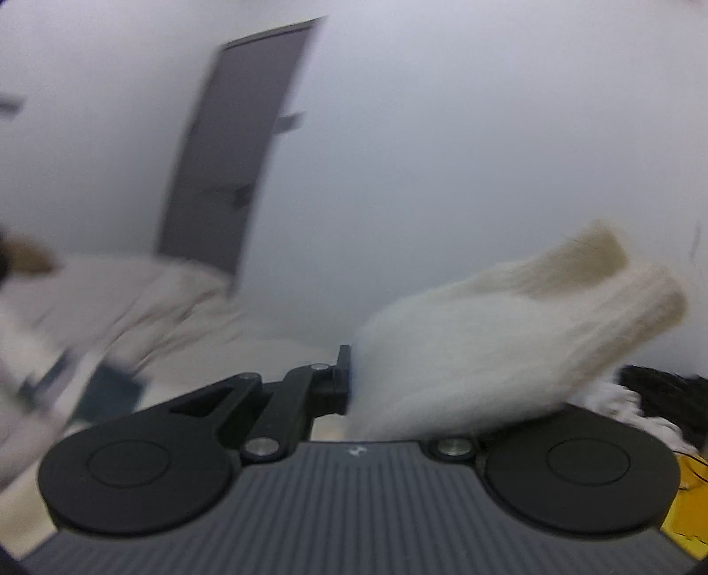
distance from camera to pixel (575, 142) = 0.849 m
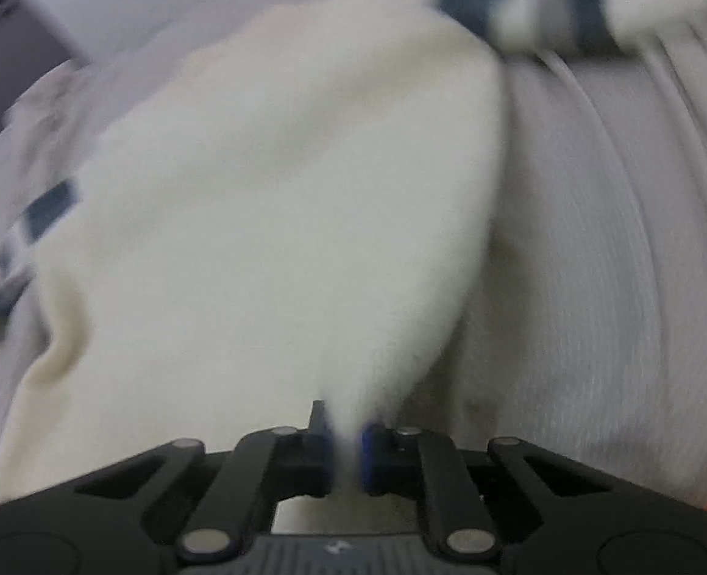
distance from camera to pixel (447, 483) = 0.076 m
